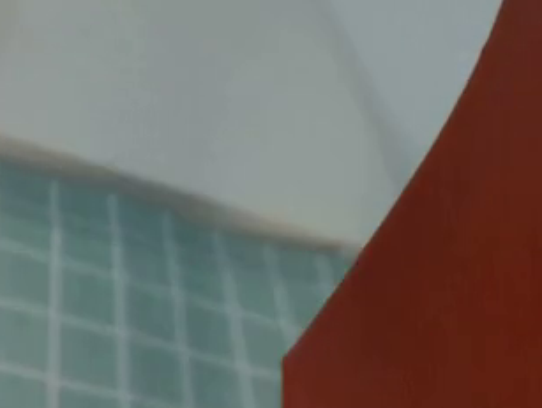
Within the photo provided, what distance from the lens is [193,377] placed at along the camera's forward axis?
54.3 centimetres

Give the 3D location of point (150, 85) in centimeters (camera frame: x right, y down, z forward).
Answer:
(-7.7, -7.6, 68.3)

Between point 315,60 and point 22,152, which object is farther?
point 315,60

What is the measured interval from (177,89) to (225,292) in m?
0.156

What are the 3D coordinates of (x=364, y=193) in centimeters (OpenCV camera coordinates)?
(6.4, -0.7, 72.6)

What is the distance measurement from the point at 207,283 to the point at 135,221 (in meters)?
0.056

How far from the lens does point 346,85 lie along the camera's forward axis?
32.18 inches

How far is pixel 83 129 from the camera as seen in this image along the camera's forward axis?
620mm

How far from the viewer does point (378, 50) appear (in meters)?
0.928

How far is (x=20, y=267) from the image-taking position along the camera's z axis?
540mm

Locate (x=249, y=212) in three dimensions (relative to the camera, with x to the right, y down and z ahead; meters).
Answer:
(-0.013, 0.005, 0.641)

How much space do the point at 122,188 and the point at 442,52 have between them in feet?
1.250

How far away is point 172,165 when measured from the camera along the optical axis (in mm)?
639

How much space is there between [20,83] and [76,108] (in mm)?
36

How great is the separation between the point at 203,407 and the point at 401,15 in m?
0.471

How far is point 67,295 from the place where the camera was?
1.778 ft

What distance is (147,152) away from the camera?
25.00 inches

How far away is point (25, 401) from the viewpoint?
0.476 meters

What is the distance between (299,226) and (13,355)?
8.66 inches
